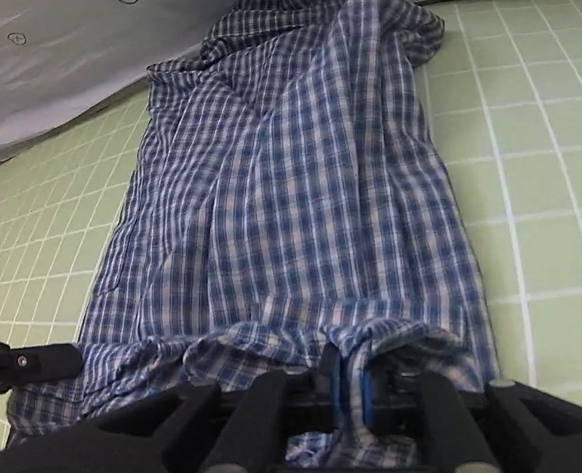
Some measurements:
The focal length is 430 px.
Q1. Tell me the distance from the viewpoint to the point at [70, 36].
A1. 41.3 cm

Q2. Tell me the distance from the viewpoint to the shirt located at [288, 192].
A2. 22.1 cm

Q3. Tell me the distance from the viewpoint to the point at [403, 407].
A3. 8.8 cm

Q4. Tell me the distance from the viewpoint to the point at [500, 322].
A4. 17.8 cm

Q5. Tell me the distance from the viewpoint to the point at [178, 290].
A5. 22.9 cm

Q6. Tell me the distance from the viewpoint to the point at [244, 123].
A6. 28.3 cm

